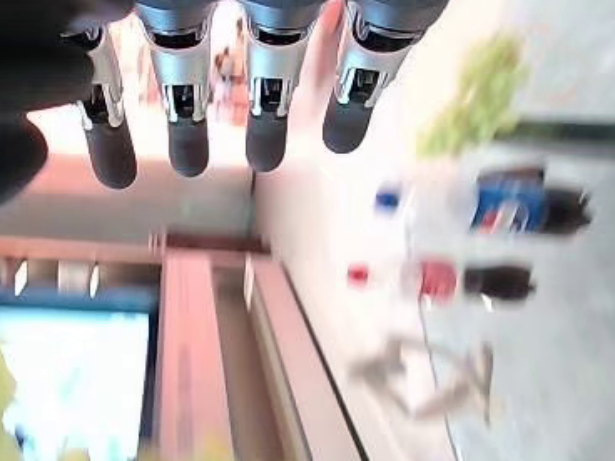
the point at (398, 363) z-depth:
73.2 centimeters
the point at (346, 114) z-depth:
17.2 centimeters
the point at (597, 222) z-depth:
60.2 centimeters
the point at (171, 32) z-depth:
13.3 centimeters
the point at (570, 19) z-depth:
67.3 centimeters
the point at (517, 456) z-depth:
70.2 centimeters
